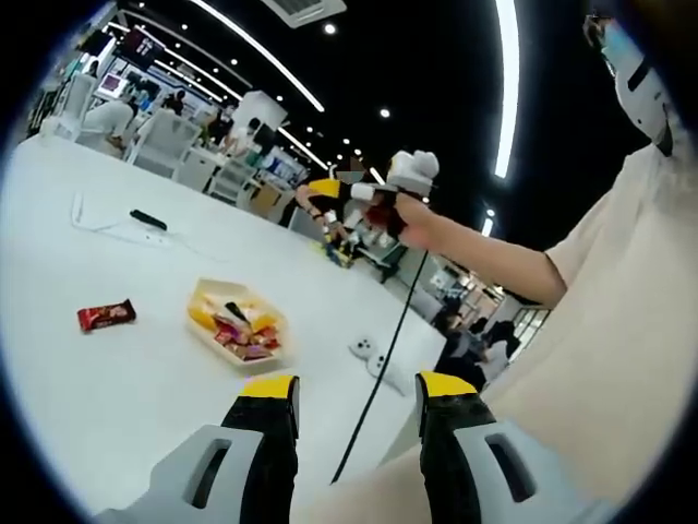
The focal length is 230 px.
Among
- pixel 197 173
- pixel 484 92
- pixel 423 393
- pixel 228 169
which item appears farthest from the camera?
pixel 228 169

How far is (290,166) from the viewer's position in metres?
4.944

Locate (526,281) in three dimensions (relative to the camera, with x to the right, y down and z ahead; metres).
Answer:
(0.267, 0.021, 0.285)

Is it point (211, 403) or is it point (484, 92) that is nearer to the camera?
point (211, 403)

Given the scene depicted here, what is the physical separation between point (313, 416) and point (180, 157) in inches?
79.04

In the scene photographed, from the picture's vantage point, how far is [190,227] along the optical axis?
0.558 metres

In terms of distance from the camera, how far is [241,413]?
0.223 feet

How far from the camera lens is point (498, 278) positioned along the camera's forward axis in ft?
1.008

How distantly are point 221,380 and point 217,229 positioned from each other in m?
0.592

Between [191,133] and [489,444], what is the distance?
2.086 metres

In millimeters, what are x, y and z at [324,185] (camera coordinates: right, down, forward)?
(-44, -125, 334)

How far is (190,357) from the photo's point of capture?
24.6 centimetres

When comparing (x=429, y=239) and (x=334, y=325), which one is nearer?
(x=429, y=239)

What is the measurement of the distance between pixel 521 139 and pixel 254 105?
5070 millimetres

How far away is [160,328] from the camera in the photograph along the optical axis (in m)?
0.241

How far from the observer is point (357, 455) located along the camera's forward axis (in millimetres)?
271

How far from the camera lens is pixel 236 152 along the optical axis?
308.3cm
